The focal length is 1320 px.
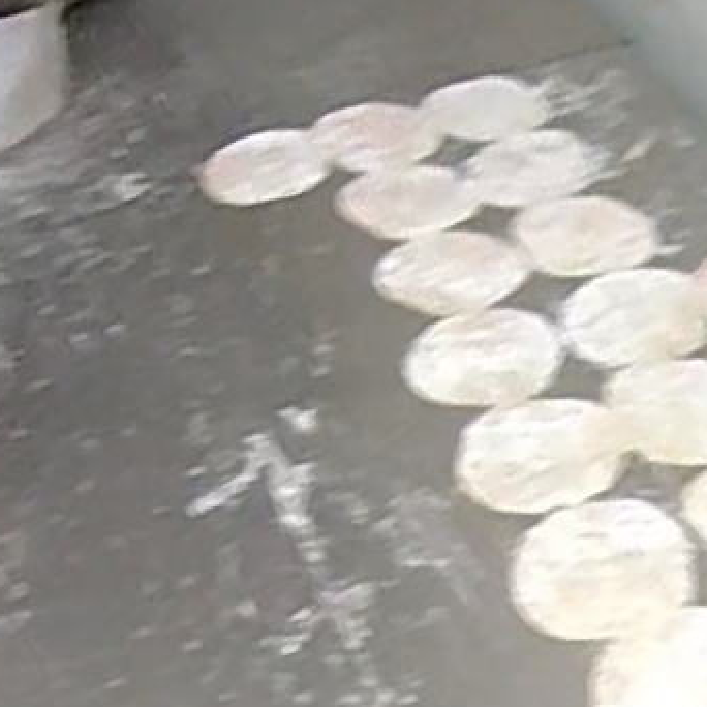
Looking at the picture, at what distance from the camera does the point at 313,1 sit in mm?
1066

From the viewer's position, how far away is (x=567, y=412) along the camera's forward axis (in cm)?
72.4

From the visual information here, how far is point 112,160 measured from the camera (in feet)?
3.06

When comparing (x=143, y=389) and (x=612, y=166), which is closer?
(x=143, y=389)

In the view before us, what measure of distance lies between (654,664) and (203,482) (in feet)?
0.83

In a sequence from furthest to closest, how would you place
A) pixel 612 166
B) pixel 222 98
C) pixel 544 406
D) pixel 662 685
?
pixel 222 98 > pixel 612 166 > pixel 544 406 > pixel 662 685

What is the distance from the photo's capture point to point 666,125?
35.90 inches

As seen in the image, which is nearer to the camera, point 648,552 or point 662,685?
point 662,685

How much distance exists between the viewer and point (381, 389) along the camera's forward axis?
75.1 centimetres

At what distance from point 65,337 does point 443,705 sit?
35.4cm

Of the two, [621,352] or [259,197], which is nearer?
[621,352]

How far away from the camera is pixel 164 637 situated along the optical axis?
64.3 centimetres

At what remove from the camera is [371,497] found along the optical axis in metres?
0.69

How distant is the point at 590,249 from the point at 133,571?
0.34 metres

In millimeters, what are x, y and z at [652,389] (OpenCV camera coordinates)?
(165, 20, 729)

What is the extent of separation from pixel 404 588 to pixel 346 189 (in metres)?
0.33

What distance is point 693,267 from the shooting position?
31.93 inches

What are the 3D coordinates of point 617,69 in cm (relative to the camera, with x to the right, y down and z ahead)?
(19.1, -20.6, 94.7)

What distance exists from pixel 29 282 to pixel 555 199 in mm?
343

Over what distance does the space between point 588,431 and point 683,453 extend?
52 millimetres

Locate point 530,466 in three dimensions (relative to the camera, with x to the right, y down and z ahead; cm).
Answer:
(9.3, 5.9, 69.9)

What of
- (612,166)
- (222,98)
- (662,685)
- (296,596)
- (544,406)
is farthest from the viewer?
(222,98)

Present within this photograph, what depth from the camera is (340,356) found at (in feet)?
2.54
